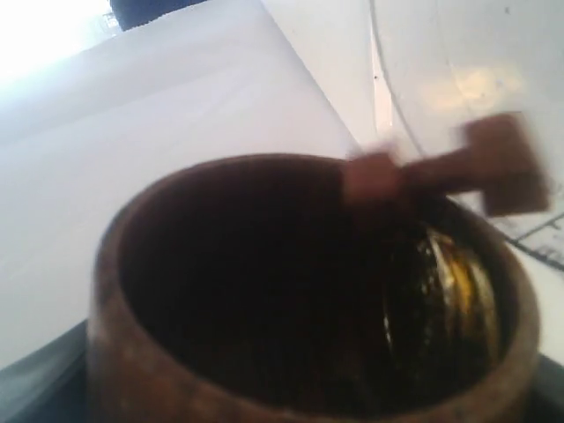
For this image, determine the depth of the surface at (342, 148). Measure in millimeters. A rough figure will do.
I'd say 521 mm.

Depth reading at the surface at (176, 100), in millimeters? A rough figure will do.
Depth: 557 mm.

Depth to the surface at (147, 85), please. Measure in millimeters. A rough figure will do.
567 mm, roughly.

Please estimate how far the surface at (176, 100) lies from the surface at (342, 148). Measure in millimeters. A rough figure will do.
About 220 mm apart.

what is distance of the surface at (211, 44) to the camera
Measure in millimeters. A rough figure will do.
Around 596 mm.

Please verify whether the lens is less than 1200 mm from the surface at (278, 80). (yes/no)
yes

